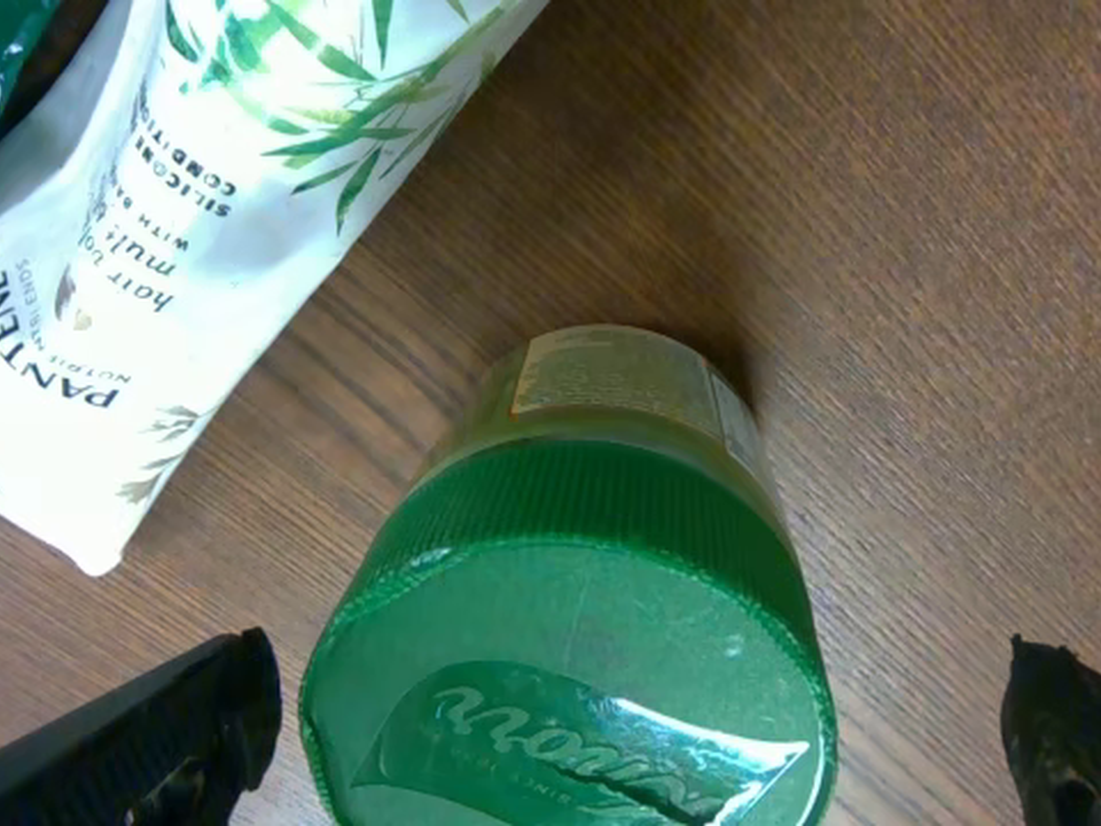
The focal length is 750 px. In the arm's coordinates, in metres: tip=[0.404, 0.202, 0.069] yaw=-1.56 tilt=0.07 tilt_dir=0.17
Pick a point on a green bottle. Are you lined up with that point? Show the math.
Green bottle: pixel (565, 678)
Going straight down, the gripper lands at: (620, 684)
Error right in the image ~ -0.007 m
Error up in the image ~ 0.007 m
Image right, in the arm's axes = (cos(yaw), sin(yaw)) = (cos(-1.56), sin(-1.56)) = (0.011, -1.000)
Image up, in the arm's axes = (-sin(yaw), cos(yaw)) = (1.000, 0.011)
Move = error right * image right + error up * image up = -0.007 * (0.011, -1.000) + 0.007 * (1.000, 0.011) = (0.007, 0.007) m
Goal = tip + move = (0.404, 0.202) + (0.007, 0.007) = (0.411, 0.209) m
Length of the move = sqrt(0.007**2 + 0.007**2) = 0.010 m
Lined up (within 0.02 m)? 0.010 < 0.02, so yes
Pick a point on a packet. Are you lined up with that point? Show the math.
Packet: pixel (177, 196)
Going straight down, the gripper lands at: (620, 684)
Error right in the image ~ -0.065 m
Error up in the image ~ 0.057 m
Image right, in the arm's axes = (cos(yaw), sin(yaw)) = (cos(-1.56), sin(-1.56)) = (0.011, -1.000)
Image up, in the arm's axes = (-sin(yaw), cos(yaw)) = (1.000, 0.011)
Move = error right * image right + error up * image up = -0.065 * (0.011, -1.000) + 0.057 * (1.000, 0.011) = (0.056, 0.066) m
Goal = tip + move = (0.404, 0.202) + (0.056, 0.066) = (0.460, 0.268) m
Length of the move = sqrt(0.056**2 + 0.066**2) = 0.087 m
Lined up (within 0.02 m)? 0.087 >= 0.02, so no
